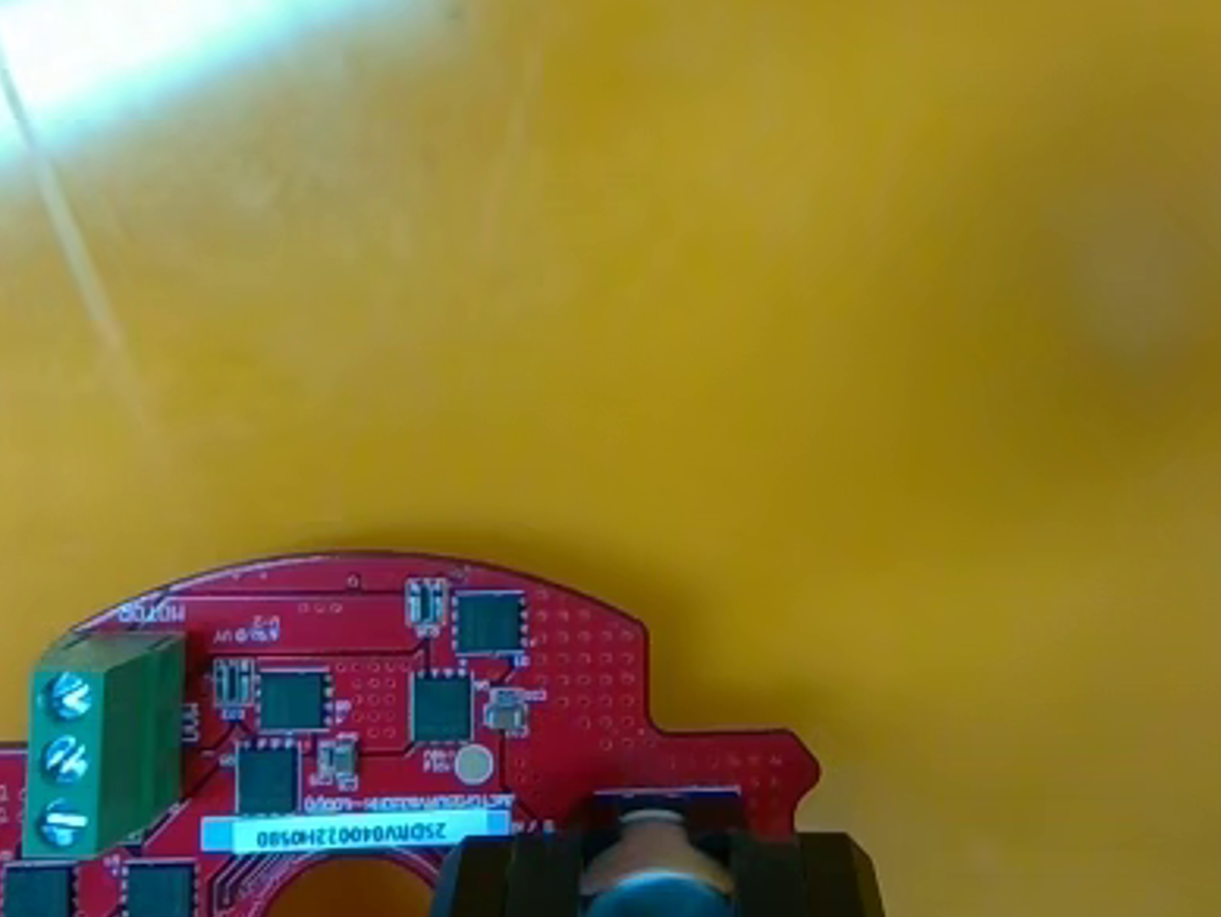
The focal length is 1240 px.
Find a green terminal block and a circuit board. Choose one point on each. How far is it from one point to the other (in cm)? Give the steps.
Green terminal block: pixel (105, 736), depth ≈ 10.3 cm
Circuit board: pixel (412, 714), depth ≈ 12.0 cm
Offset in the image plane ≈ 2.3 cm
Depth offset = 12.0 - 10.3 = 1.7 cm
Distance = sqrt(offset in the image plane^2 + depth offset^2) = sqrt(2.3^2 + 1.7^2) = 2.9 cm
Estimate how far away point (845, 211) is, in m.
0.13
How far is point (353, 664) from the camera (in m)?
0.12
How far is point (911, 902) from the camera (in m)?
0.14
